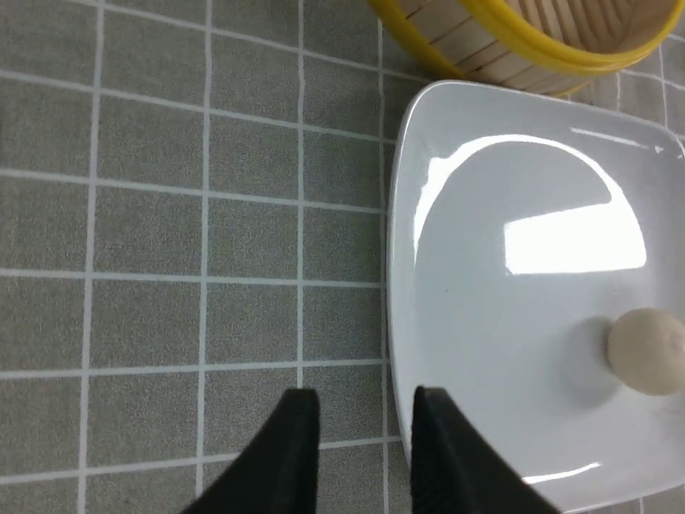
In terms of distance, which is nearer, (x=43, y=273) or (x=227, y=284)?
(x=43, y=273)

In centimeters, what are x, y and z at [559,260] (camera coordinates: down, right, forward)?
(0.2, 13.2, 39.3)

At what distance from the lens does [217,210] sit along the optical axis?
303 mm

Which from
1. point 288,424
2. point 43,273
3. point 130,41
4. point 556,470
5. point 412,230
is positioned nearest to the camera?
point 288,424

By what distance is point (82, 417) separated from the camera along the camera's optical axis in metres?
0.265

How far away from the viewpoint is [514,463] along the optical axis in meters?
0.360

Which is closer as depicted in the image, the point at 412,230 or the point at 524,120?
the point at 412,230

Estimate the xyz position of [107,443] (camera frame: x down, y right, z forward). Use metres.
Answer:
(0.078, -0.098, 0.268)

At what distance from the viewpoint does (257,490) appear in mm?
79

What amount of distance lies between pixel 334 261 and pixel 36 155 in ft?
0.471

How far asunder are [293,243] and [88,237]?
0.311ft

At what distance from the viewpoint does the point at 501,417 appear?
359 millimetres

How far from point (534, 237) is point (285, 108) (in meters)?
0.167

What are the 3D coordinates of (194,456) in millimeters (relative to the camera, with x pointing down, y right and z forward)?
(88, -65, 284)

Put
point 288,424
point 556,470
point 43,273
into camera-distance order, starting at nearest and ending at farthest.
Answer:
1. point 288,424
2. point 43,273
3. point 556,470

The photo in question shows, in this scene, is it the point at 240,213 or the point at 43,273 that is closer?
the point at 43,273

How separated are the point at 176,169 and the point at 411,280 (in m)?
0.131

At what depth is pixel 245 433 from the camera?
297 millimetres

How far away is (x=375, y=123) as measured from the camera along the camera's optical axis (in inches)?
13.82

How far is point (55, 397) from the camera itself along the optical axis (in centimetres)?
26.1

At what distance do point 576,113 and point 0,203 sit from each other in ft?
1.045

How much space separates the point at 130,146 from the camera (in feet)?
0.940

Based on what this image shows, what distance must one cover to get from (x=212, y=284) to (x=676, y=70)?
0.410 m
